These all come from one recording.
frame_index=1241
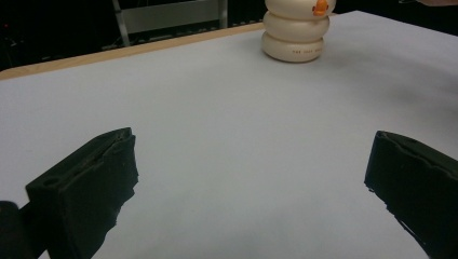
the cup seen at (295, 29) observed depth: 338 mm
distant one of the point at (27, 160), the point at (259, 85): the point at (259, 85)
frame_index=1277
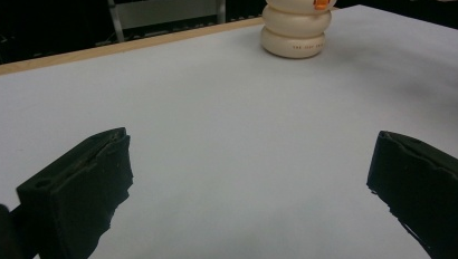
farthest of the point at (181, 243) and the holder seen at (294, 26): the holder seen at (294, 26)
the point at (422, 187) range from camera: 71 mm
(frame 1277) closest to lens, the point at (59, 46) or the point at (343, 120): the point at (343, 120)
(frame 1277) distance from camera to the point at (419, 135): 246 mm
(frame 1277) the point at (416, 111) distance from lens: 275 mm
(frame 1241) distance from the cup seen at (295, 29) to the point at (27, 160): 353 mm
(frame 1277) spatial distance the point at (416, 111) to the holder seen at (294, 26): 187 mm
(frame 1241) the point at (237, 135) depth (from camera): 243 mm
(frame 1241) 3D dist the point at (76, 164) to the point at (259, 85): 280 mm
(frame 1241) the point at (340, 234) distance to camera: 165 mm
